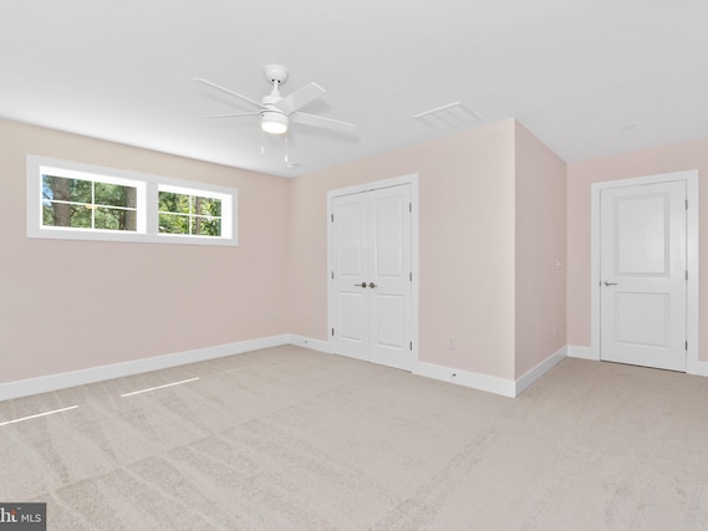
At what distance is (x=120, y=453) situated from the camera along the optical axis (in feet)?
7.99

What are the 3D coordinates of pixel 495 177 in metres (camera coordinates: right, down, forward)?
(1.36, -0.84, 3.53)

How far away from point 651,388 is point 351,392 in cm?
290

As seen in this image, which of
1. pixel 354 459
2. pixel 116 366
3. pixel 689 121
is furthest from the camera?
pixel 116 366

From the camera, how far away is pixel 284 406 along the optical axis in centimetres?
323

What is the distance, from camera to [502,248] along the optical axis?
3.50 metres

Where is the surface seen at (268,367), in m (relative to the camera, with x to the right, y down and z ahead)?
(-1.01, 1.21, 4.43)

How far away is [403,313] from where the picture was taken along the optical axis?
434 cm

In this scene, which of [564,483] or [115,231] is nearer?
[564,483]

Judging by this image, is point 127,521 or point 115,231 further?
point 115,231

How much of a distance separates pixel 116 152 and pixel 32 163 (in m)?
0.74

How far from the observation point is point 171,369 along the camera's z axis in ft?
14.3

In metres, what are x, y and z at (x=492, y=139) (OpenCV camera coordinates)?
(1.32, -1.20, 3.54)

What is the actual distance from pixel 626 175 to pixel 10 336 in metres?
6.71

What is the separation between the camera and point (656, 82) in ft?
8.79

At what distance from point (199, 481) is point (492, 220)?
3.11 meters

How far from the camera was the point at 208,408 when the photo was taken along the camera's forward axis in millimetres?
3195

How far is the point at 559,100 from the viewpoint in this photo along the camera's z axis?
2990 millimetres

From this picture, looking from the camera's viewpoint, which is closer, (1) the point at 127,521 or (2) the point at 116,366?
(1) the point at 127,521

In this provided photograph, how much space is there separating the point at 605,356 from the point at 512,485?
337cm

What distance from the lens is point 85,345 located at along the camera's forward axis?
389 cm

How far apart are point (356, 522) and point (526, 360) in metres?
2.57

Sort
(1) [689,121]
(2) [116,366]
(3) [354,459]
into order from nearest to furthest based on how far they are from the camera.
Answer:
(3) [354,459] → (1) [689,121] → (2) [116,366]
